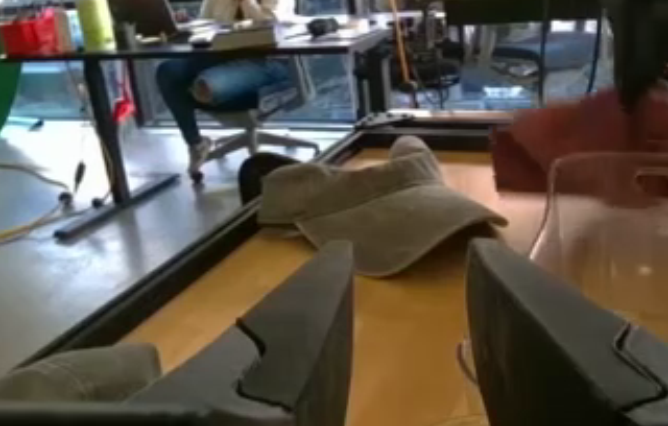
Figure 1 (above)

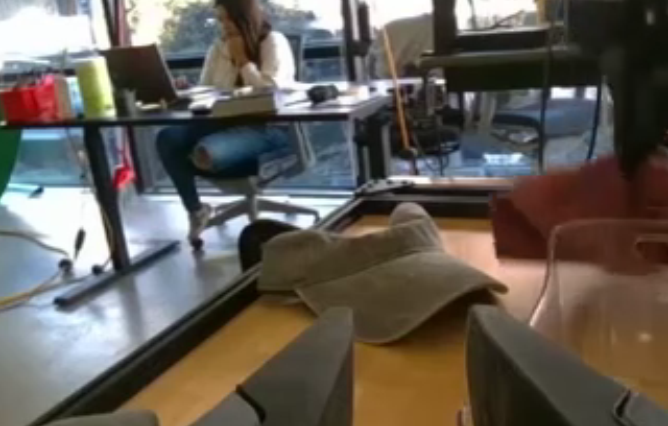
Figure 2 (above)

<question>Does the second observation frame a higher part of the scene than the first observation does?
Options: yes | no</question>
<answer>yes</answer>
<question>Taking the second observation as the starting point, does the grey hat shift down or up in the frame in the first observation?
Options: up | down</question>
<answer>up</answer>
